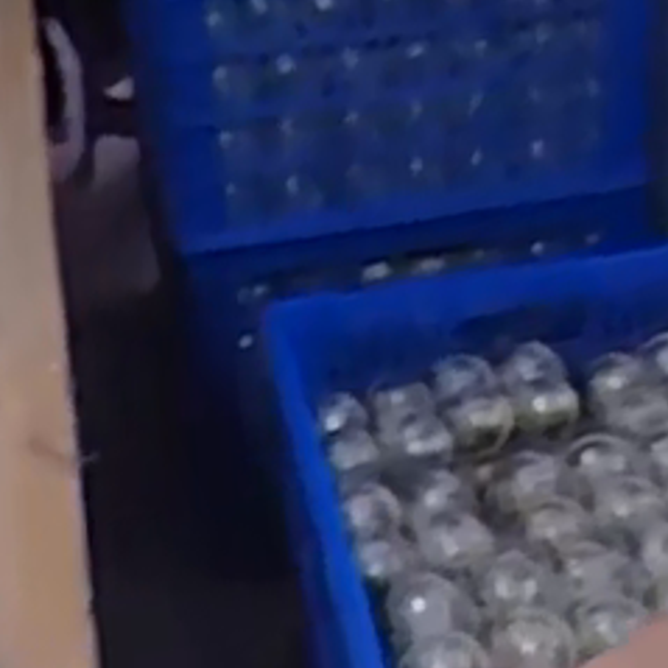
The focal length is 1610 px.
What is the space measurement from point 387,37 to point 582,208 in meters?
0.276

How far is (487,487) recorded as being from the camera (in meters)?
1.350

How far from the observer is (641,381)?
1.437m

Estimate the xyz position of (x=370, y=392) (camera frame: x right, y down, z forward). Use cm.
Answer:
(3.2, 5.1, 141.0)

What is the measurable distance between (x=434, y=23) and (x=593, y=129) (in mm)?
201

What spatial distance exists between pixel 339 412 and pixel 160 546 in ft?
1.683

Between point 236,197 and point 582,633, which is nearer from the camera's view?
point 582,633

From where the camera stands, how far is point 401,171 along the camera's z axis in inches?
61.59

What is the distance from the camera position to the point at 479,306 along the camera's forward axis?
4.821 feet

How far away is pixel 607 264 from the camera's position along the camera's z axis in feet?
4.884

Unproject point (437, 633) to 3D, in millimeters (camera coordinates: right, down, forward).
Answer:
(73, 211, 1152)

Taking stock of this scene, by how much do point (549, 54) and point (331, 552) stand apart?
22.01 inches

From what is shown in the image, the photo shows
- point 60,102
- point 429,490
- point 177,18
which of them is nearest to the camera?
point 429,490

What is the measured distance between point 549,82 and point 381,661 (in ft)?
2.119

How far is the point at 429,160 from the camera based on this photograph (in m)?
1.562

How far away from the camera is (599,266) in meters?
1.486

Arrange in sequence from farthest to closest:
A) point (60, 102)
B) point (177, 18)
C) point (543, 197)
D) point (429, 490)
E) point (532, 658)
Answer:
point (60, 102), point (543, 197), point (177, 18), point (429, 490), point (532, 658)

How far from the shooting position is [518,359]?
146.0 cm

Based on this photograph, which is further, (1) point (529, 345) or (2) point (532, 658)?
(1) point (529, 345)

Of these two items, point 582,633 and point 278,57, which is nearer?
point 582,633

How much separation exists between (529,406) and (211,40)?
43.7 centimetres

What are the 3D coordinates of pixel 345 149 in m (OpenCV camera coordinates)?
(0.011, -0.177, 1.537)

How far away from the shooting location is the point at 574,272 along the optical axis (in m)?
1.484
